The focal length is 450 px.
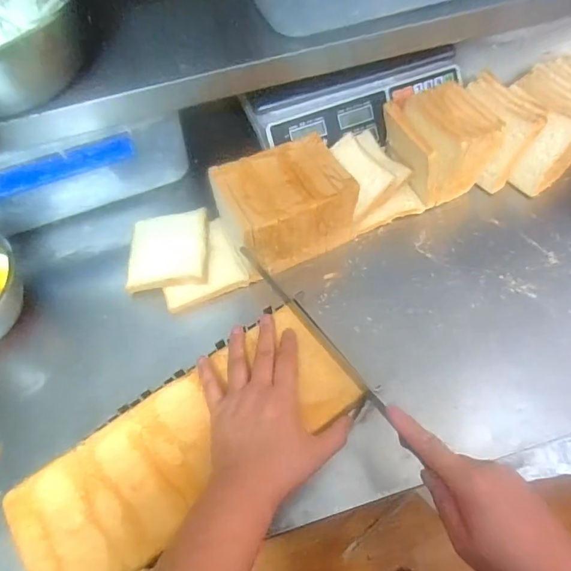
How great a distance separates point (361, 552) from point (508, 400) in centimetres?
82.0

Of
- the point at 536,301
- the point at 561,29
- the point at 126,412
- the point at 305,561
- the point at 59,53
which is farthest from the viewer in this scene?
the point at 305,561

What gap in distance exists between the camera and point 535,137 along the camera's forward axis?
2.021ft

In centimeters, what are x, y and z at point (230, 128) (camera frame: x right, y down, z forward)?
(-9.3, -26.3, 75.3)

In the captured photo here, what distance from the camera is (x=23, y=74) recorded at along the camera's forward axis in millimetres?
482

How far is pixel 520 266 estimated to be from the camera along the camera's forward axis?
0.608 meters

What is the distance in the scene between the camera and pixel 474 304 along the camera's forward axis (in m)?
0.586

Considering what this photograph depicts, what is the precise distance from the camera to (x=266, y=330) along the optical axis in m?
0.440

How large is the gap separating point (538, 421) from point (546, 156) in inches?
14.27

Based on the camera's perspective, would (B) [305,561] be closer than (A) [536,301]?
No

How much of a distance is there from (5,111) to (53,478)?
1.280 ft

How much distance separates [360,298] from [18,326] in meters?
0.459

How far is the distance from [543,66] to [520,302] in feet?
1.178

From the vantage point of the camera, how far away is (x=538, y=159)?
0.631 m

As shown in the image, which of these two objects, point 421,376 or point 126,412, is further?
point 421,376

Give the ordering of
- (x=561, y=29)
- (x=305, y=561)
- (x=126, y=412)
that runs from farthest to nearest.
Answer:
(x=305, y=561) → (x=561, y=29) → (x=126, y=412)

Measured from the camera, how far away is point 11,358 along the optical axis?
580 millimetres

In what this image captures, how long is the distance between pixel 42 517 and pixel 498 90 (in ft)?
2.400

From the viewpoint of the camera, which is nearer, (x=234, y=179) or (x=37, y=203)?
(x=234, y=179)

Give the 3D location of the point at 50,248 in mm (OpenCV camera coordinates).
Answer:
(-345, -54, 660)

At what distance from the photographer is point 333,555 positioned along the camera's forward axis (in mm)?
1124

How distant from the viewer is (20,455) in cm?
52.9

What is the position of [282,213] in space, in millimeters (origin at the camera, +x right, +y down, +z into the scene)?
(-3, -86, 540)
